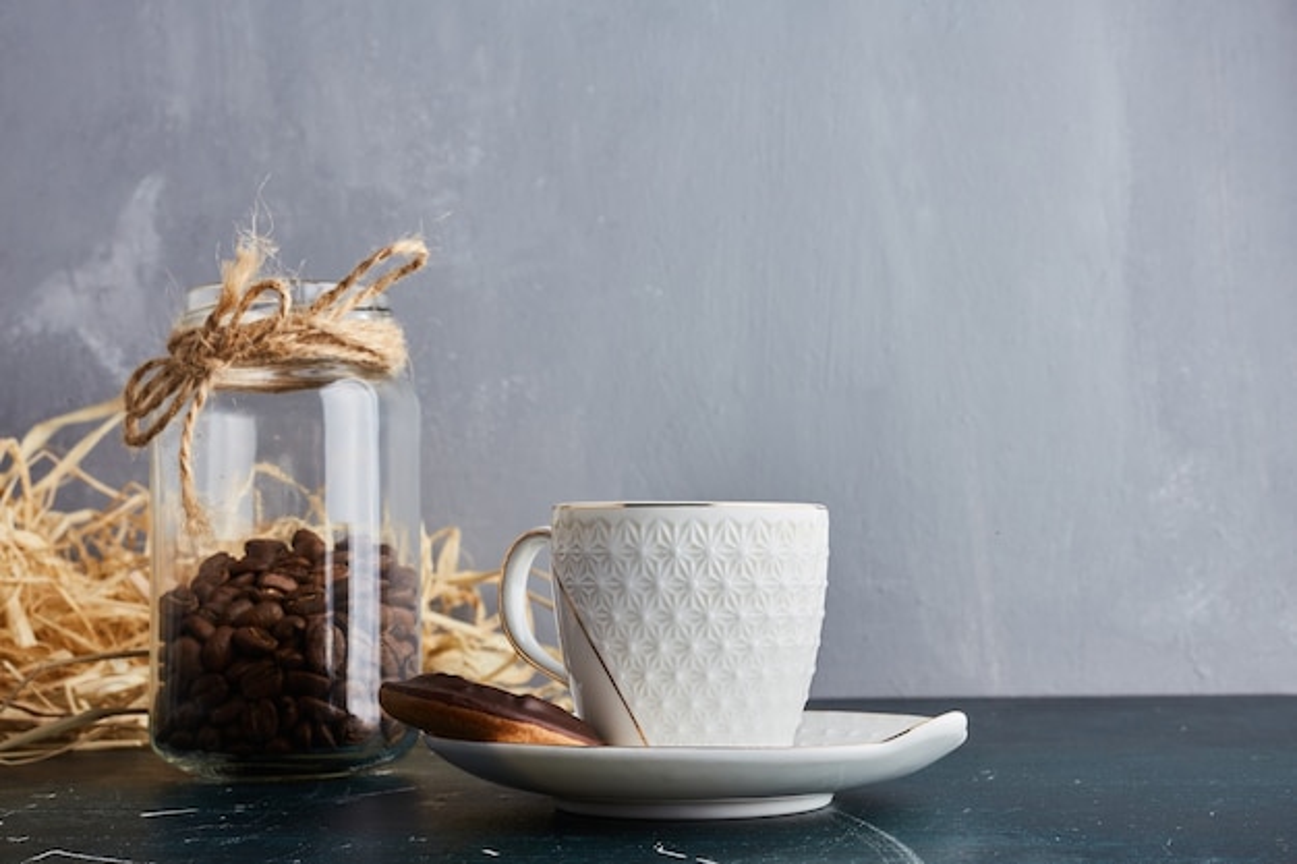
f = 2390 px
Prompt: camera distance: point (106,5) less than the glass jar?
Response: no

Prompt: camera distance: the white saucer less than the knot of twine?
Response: yes

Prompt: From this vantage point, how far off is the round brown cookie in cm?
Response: approximately 67.1 cm

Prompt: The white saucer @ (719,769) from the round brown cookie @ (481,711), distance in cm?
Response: approximately 7.7 cm

